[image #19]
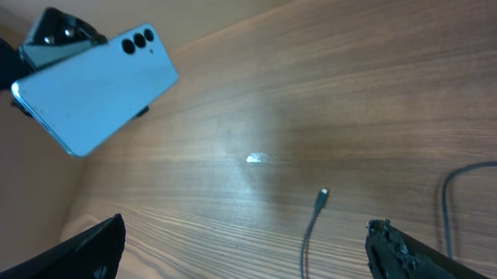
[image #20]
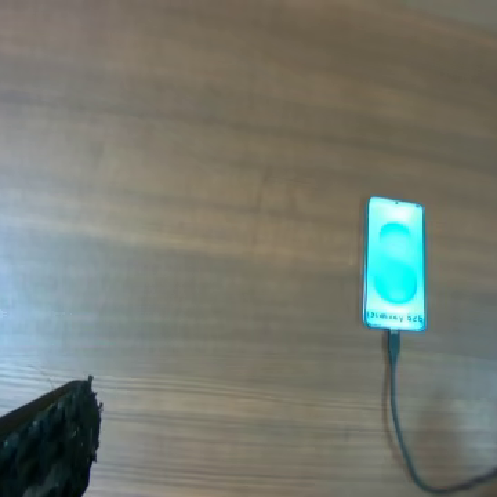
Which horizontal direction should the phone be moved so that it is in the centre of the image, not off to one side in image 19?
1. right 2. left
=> 1. right
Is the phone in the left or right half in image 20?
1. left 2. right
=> 2. right
